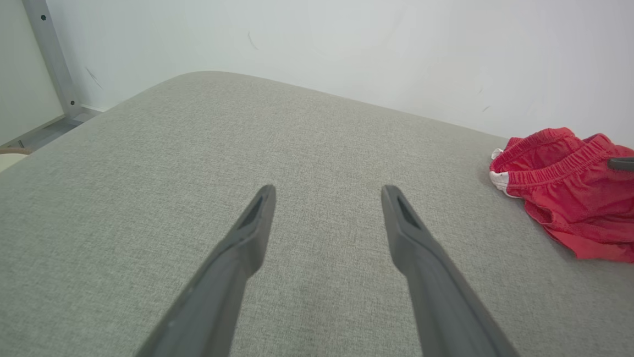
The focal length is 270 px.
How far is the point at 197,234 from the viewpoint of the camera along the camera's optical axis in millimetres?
202

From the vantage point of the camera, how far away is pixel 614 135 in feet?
1.886

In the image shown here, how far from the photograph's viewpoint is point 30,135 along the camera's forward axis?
0.641 metres

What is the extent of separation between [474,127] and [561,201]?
1.398 ft

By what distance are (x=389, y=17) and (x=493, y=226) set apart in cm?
46.5

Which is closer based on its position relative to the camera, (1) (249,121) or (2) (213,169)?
(2) (213,169)

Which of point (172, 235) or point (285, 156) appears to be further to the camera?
point (285, 156)

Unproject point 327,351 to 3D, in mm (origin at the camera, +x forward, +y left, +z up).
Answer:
(164, -6, -104)

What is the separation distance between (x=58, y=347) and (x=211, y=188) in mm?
134

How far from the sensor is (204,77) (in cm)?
43.5

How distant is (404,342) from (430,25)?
0.568 metres

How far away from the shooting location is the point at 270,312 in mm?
173

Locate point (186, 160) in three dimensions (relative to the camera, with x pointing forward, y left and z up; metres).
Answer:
(0.256, 0.124, 0.017)

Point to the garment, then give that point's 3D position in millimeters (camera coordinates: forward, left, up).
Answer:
(578,206), at (240, -248, -27)

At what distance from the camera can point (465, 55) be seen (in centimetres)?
53.9

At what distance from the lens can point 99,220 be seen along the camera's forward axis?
20.2 centimetres

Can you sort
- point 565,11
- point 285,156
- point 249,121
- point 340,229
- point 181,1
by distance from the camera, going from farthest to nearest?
1. point 181,1
2. point 565,11
3. point 249,121
4. point 285,156
5. point 340,229

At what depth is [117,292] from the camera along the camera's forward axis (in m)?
0.169
